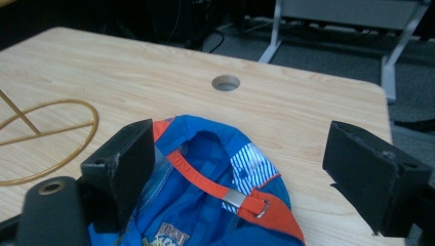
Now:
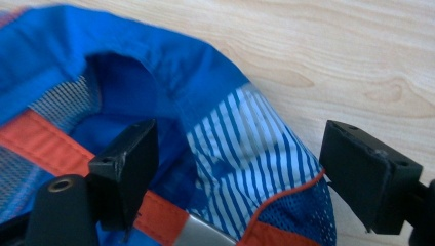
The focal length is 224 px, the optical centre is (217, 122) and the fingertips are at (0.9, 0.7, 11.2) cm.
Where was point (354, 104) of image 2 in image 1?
[300, 156]
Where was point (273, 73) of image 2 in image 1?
[264, 142]
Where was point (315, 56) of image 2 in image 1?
[283, 136]
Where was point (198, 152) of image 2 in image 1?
[234, 166]
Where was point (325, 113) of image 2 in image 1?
[287, 159]
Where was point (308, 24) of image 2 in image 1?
[280, 121]
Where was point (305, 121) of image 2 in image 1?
[277, 162]
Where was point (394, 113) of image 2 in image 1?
[317, 160]
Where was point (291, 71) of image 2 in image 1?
[272, 141]
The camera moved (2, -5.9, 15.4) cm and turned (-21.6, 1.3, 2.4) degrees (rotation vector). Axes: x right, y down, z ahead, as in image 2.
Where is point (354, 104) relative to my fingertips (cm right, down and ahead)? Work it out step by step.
Same point in image 1: (300, 156)
Lens distortion: small
Without the rotation = (300, 156) rotated by (21.6, -1.3, -2.4) degrees = (295, 67)
Disparity in x = 295 - 354 = -59 px
Pixels from centre = 295 - 217 = 78 px
Depth = (focal length * move right - pixels from centre * move ahead) / disparity = (224 * 2 - 78 * 15.4) / (-59) = (448 - 1201.2) / (-59) = -753.2 / (-59) = 12.8 cm
Right of the camera ≈ 8.0 cm
Down from the camera ≈ -1.1 cm
Offset = (right, down, depth) - fingertips = (8.0, -1.1, 12.8) - (0.9, 0.7, 11.2) = (7.1, -1.8, 1.6) cm
Between the fingers? no
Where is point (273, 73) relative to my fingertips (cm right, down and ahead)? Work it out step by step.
Same point in image 1: (264, 142)
Lens distortion: small
Without the rotation = (264, 142) rotated by (21.6, -1.3, -2.4) degrees = (259, 54)
Disparity in y = 54 - 73 = -19 px
Pixels from centre = 54 - 122 = -68 px
Depth = (focal length * move down - pixels from centre * move ahead) / disparity = (224 * (-5.9) - (-68) * 15.4) / (-19) = (-1321.6 - (-1047.2)) / (-19) = -274.4 / (-19) = 14.4 cm
Right of the camera = (x - centre x) * depth / focal length = (273 - 217) * 14.4 / 224 = 3.6 cm
Down from the camera = (y - centre y) * depth / focal length = (73 - 122) * 14.4 / 224 = -3.1 cm
Offset = (right, down, depth) - fingertips = (3.6, -3.1, 14.4) - (0.9, 0.7, 11.2) = (2.7, -3.8, 3.2) cm
Between the fingers? no
